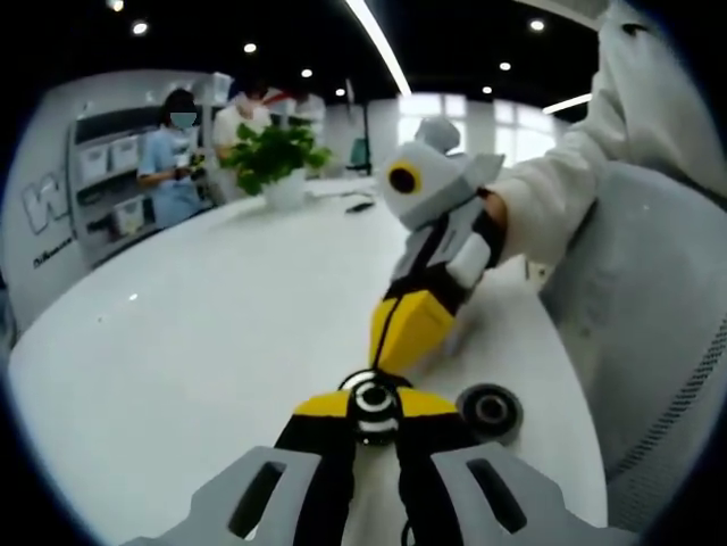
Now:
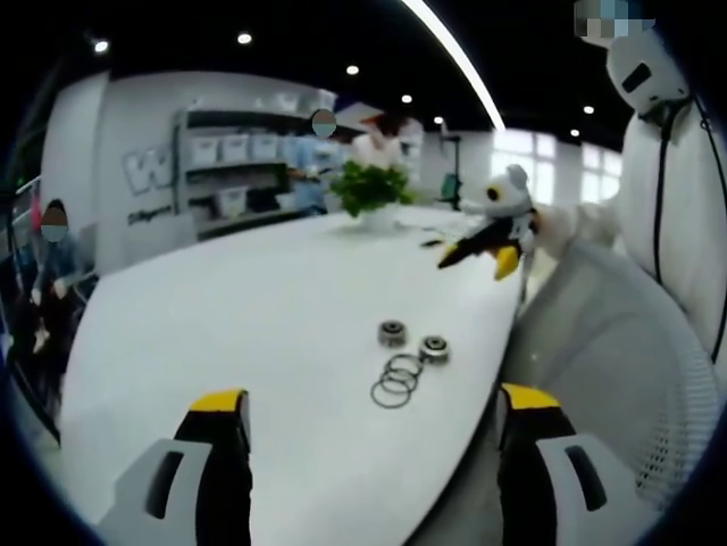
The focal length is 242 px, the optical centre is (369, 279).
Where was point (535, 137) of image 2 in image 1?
[443, 98]
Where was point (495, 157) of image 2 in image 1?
[402, 122]
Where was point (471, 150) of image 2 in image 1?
[377, 118]
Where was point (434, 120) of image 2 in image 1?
[336, 92]
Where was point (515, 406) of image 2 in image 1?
on the gripper
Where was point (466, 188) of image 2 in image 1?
[375, 157]
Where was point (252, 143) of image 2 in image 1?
[143, 143]
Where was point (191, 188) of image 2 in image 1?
[87, 210]
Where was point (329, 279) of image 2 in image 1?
[221, 290]
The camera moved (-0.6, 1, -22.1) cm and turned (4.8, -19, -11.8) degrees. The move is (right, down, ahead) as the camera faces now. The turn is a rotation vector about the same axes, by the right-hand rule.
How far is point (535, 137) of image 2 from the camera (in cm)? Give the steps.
Same point in image 1: (443, 98)
Lens distortion: too large to triangulate
Depth: about 334.1 cm
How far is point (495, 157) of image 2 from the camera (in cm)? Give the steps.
Same point in image 1: (402, 122)
Lens distortion: too large to triangulate
Depth: about 401.7 cm
